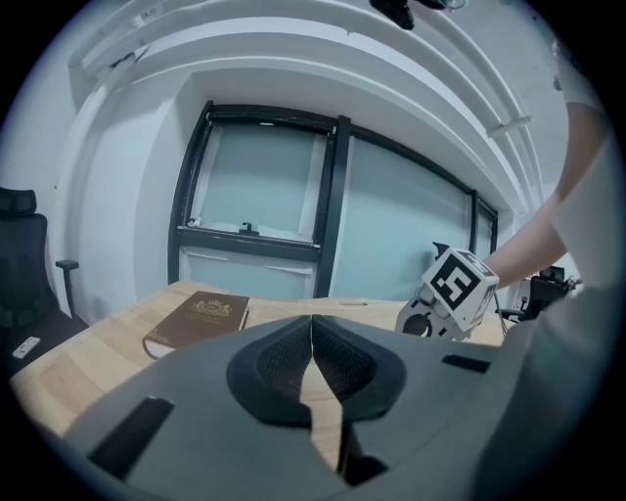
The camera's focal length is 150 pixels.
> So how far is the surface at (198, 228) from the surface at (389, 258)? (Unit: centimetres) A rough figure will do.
129 centimetres
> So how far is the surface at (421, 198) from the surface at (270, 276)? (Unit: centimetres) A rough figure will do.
132 centimetres
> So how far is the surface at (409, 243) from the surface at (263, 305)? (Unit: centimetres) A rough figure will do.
114 centimetres
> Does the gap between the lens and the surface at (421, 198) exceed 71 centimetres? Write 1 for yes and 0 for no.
1
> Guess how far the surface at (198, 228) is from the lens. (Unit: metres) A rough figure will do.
0.73 metres
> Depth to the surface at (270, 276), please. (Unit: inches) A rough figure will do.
34 inches
